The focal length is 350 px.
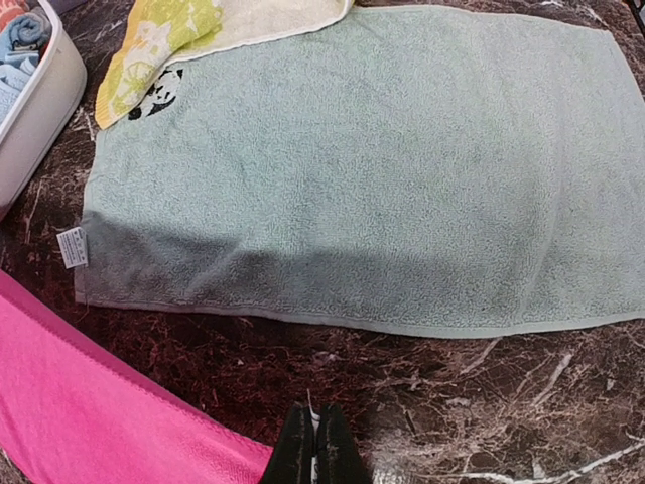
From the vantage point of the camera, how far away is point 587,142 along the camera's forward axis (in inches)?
7.34

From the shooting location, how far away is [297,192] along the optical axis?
0.220 metres

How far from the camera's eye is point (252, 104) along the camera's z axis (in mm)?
239

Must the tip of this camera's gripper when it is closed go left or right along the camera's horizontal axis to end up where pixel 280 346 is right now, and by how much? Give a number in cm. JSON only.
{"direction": "left", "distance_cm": 2.1}

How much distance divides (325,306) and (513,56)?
0.231 meters

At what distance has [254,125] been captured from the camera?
236 millimetres

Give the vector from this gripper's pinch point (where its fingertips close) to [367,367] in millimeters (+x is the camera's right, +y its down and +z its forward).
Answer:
(32, 23, 104)

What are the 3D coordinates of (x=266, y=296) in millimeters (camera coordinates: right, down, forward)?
(-29, 34, 214)

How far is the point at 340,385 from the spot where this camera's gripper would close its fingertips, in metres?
0.112

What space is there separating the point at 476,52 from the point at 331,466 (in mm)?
269

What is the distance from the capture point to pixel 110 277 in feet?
0.790

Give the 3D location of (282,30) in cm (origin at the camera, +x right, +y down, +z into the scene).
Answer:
(-2.5, -17.2, 24.5)

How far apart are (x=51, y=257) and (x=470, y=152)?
36.3 cm

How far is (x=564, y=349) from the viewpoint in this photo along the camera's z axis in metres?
0.173

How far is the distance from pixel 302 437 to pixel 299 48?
26.0 centimetres

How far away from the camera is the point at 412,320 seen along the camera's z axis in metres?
0.194

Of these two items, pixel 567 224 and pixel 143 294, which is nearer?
pixel 567 224

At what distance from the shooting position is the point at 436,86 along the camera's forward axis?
0.215 meters

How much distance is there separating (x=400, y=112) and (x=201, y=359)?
0.707ft

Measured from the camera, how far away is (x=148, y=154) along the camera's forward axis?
0.823 ft

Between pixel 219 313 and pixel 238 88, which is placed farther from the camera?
pixel 238 88

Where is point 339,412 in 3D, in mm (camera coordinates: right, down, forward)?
(7, 44, 82)

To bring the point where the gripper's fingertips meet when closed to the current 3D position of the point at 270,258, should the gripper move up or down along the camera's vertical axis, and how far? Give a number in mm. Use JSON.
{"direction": "up", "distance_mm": 42}

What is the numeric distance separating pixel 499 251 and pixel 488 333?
5.0 cm

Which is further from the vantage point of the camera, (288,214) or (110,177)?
(110,177)

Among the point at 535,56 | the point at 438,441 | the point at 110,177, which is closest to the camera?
the point at 438,441

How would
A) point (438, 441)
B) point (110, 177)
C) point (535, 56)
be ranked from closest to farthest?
point (438, 441)
point (535, 56)
point (110, 177)
